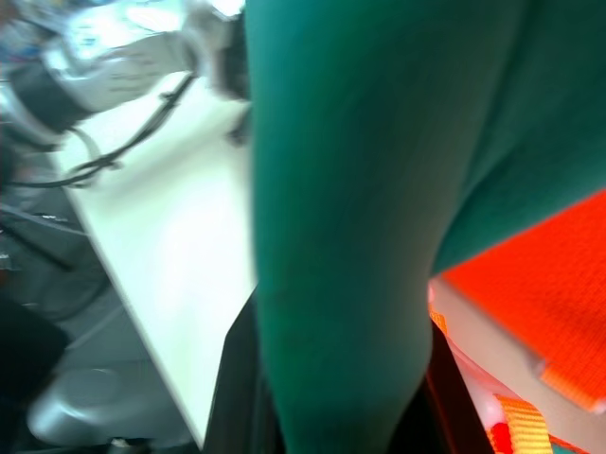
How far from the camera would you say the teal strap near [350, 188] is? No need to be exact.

Around 5 centimetres.

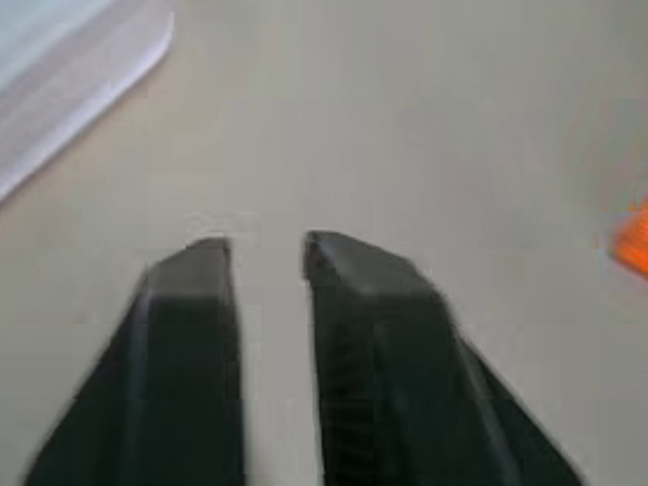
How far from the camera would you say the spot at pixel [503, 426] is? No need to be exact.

Around 7 centimetres.

